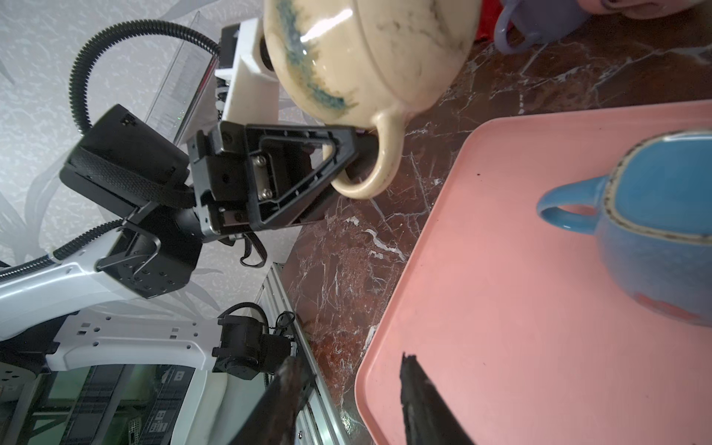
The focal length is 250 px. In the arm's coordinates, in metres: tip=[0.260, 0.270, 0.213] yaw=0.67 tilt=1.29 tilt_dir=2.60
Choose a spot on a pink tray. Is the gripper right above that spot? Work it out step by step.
Pink tray: at (552, 363)
Going straight down, the gripper lands at: (541, 395)
Error right in the image ≈ 0.016 m
Error up in the image ≈ 0.019 m
Image right, in the arm's axes = (cos(yaw), sin(yaw)) = (cos(0.67), sin(0.67)) = (0.784, 0.621)
Image up, in the arm's axes = (-sin(yaw), cos(yaw)) = (-0.621, 0.784)
Move = error right × image right + error up × image up = 0.016 × (0.784, 0.621) + 0.019 × (-0.621, 0.784) = (0.001, 0.025) m
New position = tip + move = (0.260, 0.270) + (0.001, 0.025) = (0.261, 0.295) m
Length of the move = √(0.001² + 0.025²) = 0.025 m
Lined up (within 0.02 m)? 0.025 ≥ 0.02, so no
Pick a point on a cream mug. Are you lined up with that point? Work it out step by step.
Cream mug: at (367, 59)
Going straight down, the gripper lands at: (541, 395)
Error right in the image ≈ 0.054 m, after correcting for the viewing angle (in raw pixels, the point is left of the landing spot)
Error up in the image ≈ 0.097 m
Image right, in the arm's axes = (cos(yaw), sin(yaw)) = (cos(0.67), sin(0.67)) = (0.784, 0.621)
Image up, in the arm's axes = (-sin(yaw), cos(yaw)) = (-0.621, 0.784)
Move = error right × image right + error up × image up = 0.054 × (0.784, 0.621) + 0.097 × (-0.621, 0.784) = (-0.018, 0.110) m
New position = tip + move = (0.260, 0.270) + (-0.018, 0.110) = (0.242, 0.380) m
Length of the move = √((-0.018)² + 0.110²) = 0.111 m
Lined up (within 0.02 m)? 0.111 ≥ 0.02, so no
